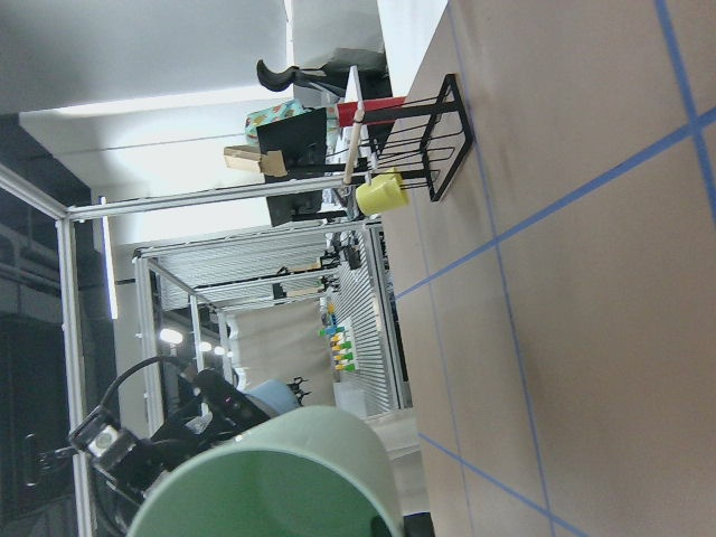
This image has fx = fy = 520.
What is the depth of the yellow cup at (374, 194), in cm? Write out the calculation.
Physical size ≈ 8.5 cm
Opposite edges: (357, 200), (401, 186)
Size in the image = √((401 − 357)² + (200 − 186)²) = 46 px
Depth = focal length × physical size ÷ size in the image = 520 × 8.5 ÷ 46 = 96.1 cm
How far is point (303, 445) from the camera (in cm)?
18.2
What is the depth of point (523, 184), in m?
0.678
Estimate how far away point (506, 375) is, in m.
0.830
